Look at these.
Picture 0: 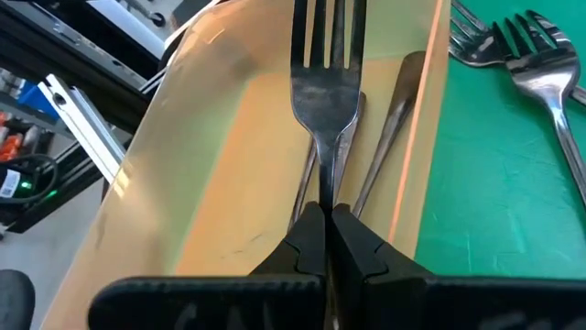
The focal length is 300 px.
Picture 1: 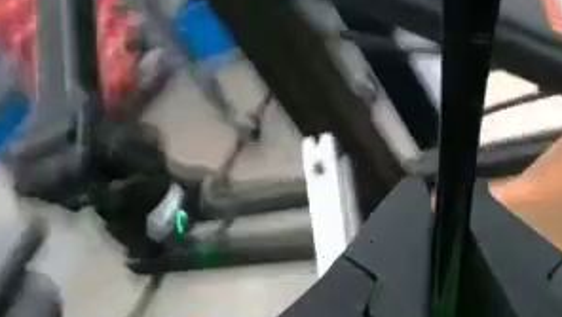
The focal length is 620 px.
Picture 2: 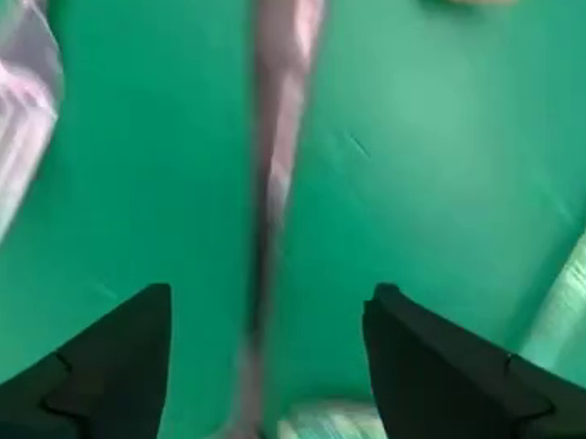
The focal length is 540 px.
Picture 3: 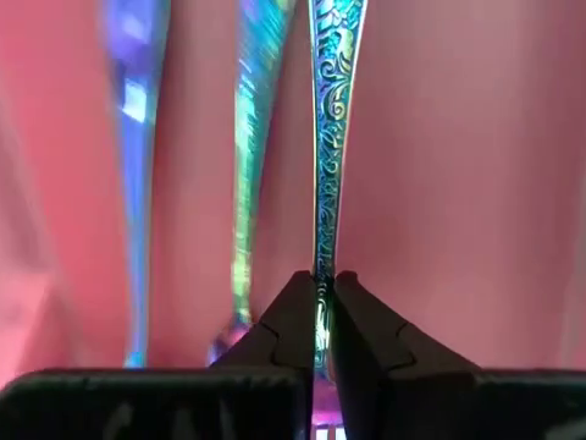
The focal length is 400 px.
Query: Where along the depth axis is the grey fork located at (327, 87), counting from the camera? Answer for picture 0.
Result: ~10.4 cm
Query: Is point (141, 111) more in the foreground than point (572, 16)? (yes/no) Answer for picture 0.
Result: no
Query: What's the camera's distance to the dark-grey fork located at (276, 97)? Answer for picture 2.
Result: ~14.5 cm
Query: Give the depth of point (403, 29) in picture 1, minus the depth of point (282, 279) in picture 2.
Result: 14.0 cm
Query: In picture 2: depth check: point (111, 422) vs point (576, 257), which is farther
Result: point (576, 257)
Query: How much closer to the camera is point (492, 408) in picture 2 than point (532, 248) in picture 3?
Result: 3.4 cm
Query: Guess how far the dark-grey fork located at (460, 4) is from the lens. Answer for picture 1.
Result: ~6.0 cm
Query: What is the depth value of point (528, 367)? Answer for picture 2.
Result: ~7.6 cm
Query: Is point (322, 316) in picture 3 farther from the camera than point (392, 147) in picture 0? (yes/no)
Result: no
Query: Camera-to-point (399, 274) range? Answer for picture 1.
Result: ~7.1 cm
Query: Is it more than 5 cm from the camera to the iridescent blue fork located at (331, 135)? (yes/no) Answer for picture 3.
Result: yes
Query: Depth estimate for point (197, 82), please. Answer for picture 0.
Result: ~24.6 cm
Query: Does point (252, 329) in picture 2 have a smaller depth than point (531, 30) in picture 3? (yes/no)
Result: no
